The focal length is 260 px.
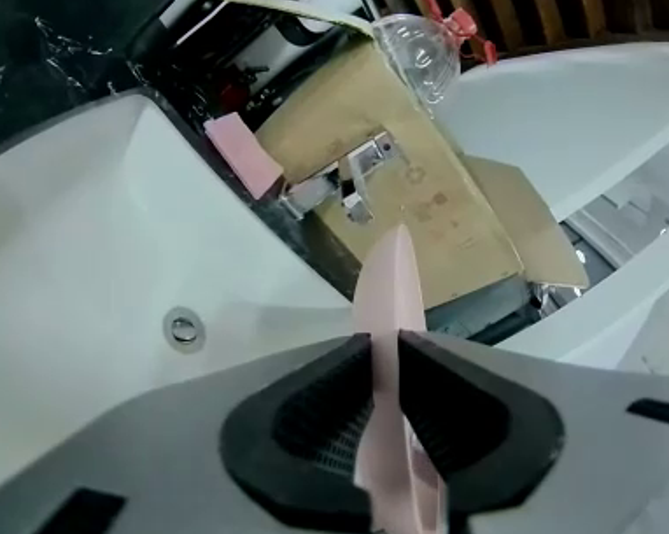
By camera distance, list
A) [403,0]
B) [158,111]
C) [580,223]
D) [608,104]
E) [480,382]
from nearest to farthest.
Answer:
[480,382] < [158,111] < [608,104] < [403,0] < [580,223]

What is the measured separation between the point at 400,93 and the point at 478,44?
0.855ft

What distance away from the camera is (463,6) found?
1078mm

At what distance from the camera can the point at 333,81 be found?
0.306 m

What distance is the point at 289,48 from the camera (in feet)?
2.992

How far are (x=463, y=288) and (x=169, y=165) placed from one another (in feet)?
1.909

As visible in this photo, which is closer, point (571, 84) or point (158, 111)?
point (158, 111)

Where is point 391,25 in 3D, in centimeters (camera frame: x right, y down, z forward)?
(9.2, -43.6, 34.5)

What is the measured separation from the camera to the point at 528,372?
67 millimetres

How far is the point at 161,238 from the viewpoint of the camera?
313 millimetres

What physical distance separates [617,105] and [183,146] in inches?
61.83

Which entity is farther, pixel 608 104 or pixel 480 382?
pixel 608 104

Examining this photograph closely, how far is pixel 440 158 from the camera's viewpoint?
0.346m

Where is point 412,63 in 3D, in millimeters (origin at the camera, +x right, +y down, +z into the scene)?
(134, -364, 371)

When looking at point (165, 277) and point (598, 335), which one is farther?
point (598, 335)

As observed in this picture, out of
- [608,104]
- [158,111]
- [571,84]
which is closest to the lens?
[158,111]

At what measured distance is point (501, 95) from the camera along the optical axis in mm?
1190

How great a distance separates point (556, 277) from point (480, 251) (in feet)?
0.895

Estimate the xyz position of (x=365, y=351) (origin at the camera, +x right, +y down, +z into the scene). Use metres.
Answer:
(0.012, 0.035, 0.110)

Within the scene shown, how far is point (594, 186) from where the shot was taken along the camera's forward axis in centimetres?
63.8

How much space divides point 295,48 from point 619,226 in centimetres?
566.4

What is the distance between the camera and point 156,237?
0.309m

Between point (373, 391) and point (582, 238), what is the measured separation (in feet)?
19.346
